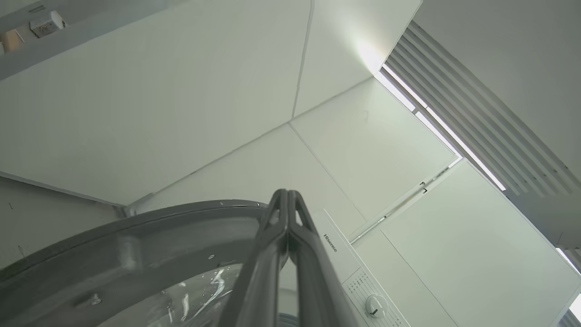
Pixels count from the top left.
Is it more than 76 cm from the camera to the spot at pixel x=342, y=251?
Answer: No.
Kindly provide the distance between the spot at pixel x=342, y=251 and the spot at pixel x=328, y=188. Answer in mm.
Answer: The vector from the spot at pixel x=342, y=251 to the spot at pixel x=328, y=188 has a length of 499 mm.
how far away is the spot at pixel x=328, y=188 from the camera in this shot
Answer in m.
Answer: The spot at pixel x=328, y=188 has a depth from the camera of 1.073 m.
